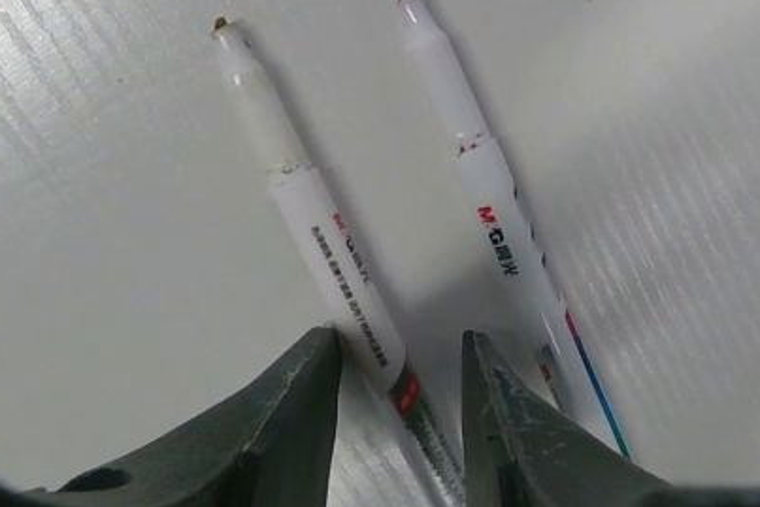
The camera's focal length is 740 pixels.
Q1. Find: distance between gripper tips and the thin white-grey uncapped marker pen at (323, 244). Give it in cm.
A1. 3cm

